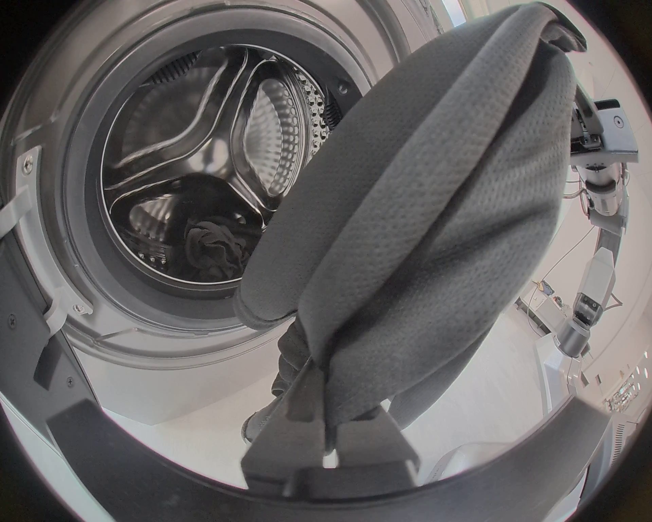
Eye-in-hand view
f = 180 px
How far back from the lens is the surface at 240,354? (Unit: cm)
25.1

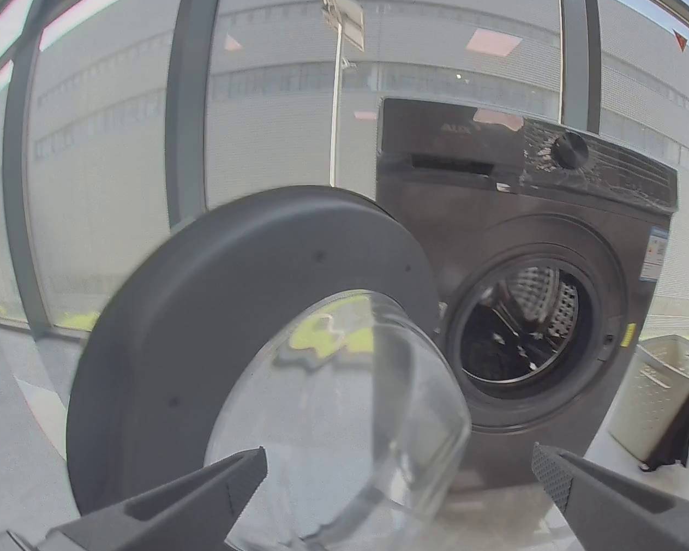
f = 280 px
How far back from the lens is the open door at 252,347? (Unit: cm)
17.5

